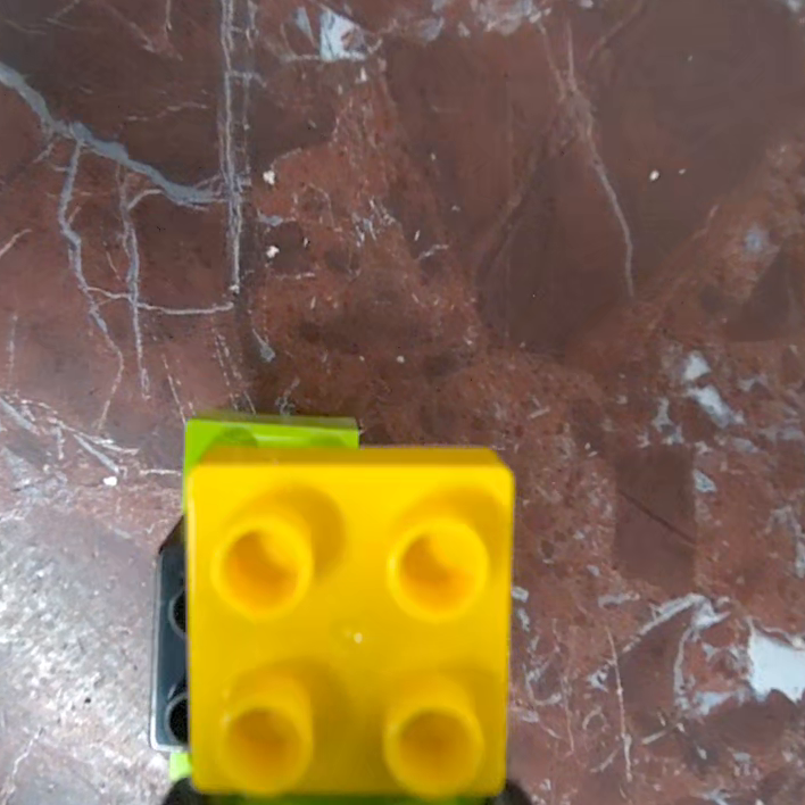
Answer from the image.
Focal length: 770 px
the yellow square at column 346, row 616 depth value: 7.5 cm.
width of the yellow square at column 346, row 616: 3.2 cm.
